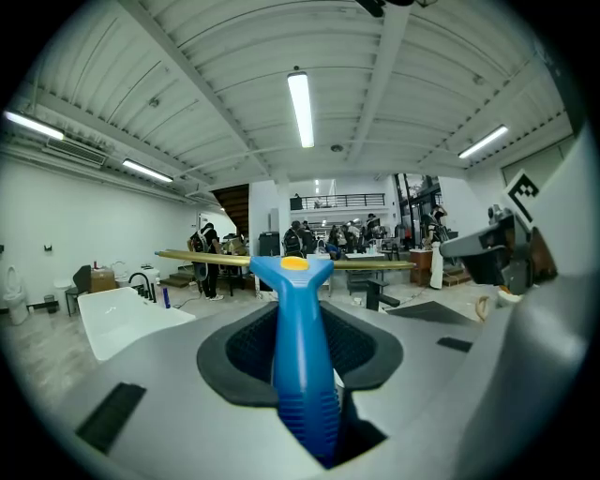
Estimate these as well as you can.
**Depth of the spot at (262, 132) from the viewer, in meters? Reply in plain English.**
The spot at (262, 132) sits 1.94 m from the camera.

**Please determine how far apart the spot at (248, 132) and the spot at (262, 285) are. In meters, please. Reply in plain English.**
The spot at (248, 132) and the spot at (262, 285) are 2.69 m apart.

**I need to know: is the spot at (380, 297) over 0.2 m from the camera?**
Yep.

